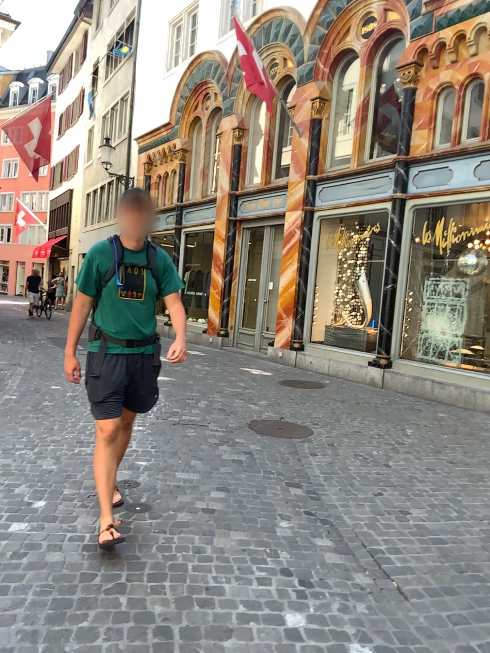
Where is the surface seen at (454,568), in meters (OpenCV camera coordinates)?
(1.12, 1.32, 2.94)

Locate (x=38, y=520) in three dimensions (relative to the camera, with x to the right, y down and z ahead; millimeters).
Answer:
(-1163, 1097, 3045)

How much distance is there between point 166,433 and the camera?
4.98 m

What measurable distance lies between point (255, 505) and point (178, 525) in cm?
63

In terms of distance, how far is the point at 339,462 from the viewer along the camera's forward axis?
15.4 feet

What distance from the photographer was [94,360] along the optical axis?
119 inches

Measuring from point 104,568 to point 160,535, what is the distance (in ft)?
1.42

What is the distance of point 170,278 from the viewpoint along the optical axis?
10.4 ft

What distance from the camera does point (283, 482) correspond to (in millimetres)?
4066

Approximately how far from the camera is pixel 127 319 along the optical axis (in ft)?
10.1

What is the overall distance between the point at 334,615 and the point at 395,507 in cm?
148

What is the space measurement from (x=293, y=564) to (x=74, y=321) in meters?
1.78

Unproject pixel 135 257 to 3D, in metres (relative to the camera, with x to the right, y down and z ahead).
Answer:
(-0.62, -0.38, 3.07)

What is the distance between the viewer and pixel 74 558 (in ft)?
8.68

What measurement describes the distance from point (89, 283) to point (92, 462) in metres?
1.35

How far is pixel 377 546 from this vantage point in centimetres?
314

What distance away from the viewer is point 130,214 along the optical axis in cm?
290
